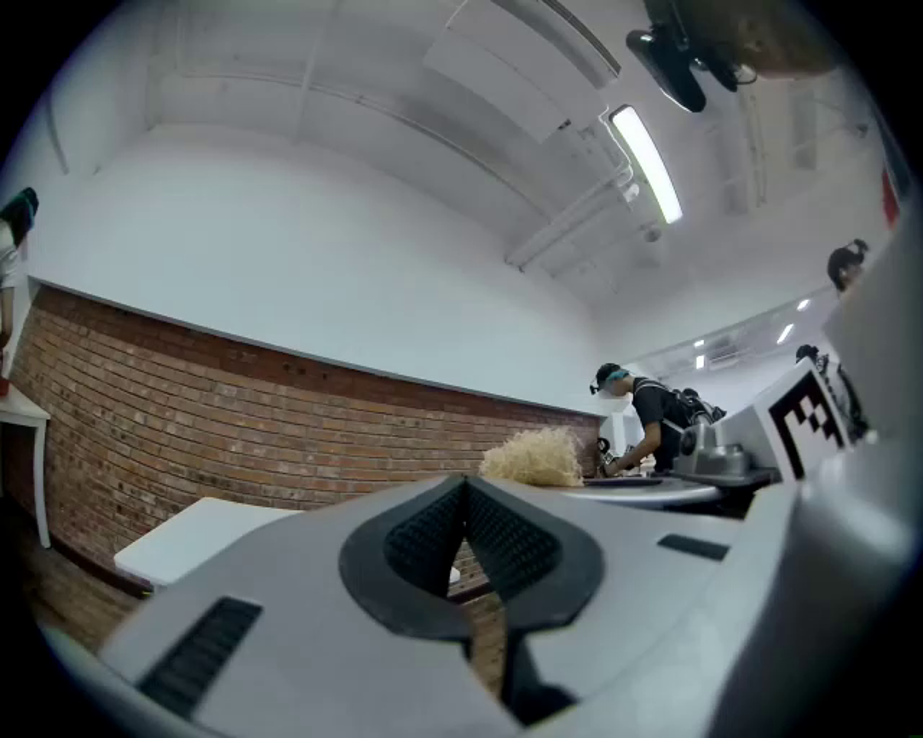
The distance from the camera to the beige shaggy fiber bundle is 11.5 centimetres.
